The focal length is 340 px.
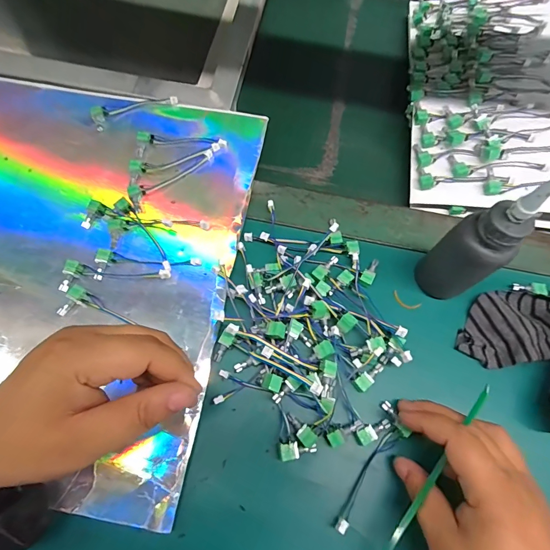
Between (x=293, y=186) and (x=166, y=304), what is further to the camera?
(x=293, y=186)

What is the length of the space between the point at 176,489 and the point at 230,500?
0.040 m

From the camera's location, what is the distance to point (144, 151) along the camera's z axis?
1.178 feet

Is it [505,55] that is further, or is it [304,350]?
[505,55]

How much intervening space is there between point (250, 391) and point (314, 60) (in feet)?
1.424

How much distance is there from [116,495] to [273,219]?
0.824ft

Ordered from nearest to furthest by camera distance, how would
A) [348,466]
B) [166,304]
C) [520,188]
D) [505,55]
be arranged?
[348,466], [166,304], [520,188], [505,55]

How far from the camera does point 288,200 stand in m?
0.349

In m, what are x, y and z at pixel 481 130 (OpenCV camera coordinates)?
(0.217, -0.152, 0.362)

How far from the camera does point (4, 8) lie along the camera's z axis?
561mm

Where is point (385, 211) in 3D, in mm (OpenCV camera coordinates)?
(113, -65, 352)

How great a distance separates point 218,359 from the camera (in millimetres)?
283

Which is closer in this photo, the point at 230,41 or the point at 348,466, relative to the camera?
the point at 348,466

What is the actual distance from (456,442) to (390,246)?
0.179 m

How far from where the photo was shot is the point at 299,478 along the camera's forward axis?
25.9 cm

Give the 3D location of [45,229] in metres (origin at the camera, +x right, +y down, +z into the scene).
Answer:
(-0.220, -0.043, 0.331)

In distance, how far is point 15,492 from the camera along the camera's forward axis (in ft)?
0.680

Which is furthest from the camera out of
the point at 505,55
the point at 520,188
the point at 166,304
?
the point at 505,55

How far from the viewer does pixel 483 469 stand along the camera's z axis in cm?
20.1

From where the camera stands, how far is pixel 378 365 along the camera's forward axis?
0.942ft

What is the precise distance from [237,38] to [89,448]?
46.2 cm

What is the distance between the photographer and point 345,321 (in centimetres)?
28.2

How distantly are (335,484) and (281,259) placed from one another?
0.609ft
